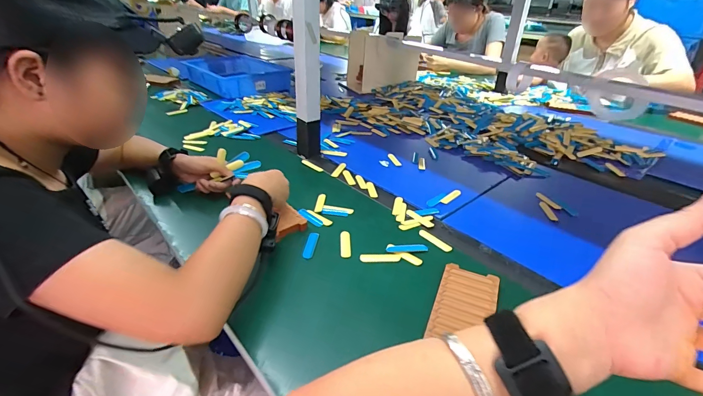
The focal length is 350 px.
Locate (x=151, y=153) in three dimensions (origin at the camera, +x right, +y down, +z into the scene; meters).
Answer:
(-0.468, -0.103, 0.810)

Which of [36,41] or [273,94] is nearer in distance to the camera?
[36,41]

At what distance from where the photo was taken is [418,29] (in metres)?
2.051

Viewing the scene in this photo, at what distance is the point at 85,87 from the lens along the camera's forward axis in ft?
1.371

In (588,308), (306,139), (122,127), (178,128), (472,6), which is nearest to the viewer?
(588,308)

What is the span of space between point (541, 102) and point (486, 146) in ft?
1.731

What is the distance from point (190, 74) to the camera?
1.326m

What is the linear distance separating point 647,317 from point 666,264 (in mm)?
35

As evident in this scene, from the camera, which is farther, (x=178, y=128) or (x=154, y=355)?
(x=178, y=128)

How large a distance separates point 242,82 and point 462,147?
0.730 m

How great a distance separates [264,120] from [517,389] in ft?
2.987

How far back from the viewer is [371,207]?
64.8 centimetres

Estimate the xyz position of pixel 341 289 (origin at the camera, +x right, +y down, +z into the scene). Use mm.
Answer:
(-14, 131, 496)

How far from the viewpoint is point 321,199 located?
659mm

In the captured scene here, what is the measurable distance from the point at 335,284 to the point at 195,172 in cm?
34.8

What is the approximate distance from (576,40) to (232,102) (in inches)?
56.47

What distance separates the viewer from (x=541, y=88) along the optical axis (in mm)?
1330

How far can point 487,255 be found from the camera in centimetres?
55.1

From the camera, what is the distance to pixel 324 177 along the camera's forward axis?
0.735 meters

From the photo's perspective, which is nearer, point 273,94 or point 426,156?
point 426,156

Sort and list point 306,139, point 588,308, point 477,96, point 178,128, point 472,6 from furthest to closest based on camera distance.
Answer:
point 472,6 → point 477,96 → point 178,128 → point 306,139 → point 588,308

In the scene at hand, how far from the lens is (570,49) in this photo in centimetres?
148.7

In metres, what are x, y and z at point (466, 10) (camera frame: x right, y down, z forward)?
(0.531, -0.867, 1.609)
